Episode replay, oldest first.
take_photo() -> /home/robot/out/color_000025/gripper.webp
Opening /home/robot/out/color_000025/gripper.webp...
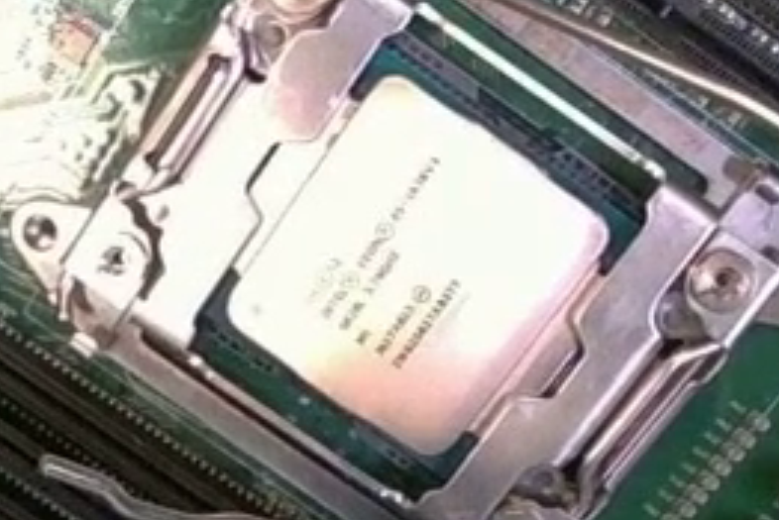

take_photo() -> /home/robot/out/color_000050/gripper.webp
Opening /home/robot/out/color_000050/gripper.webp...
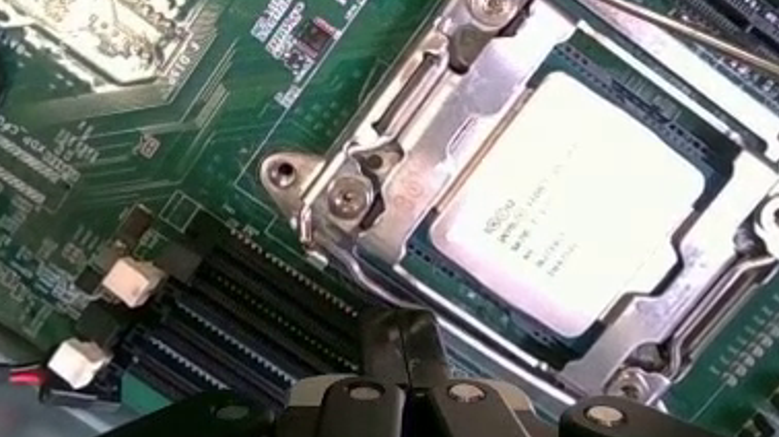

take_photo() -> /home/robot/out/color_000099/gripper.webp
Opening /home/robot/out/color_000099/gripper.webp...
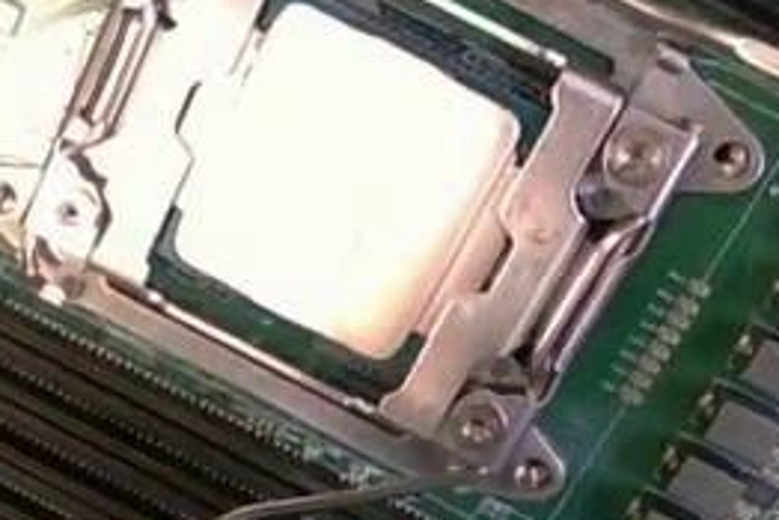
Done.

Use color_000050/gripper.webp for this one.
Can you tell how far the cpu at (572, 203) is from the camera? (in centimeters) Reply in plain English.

Seen from the camera, the cpu at (572, 203) lies at a depth of 15.3 cm.

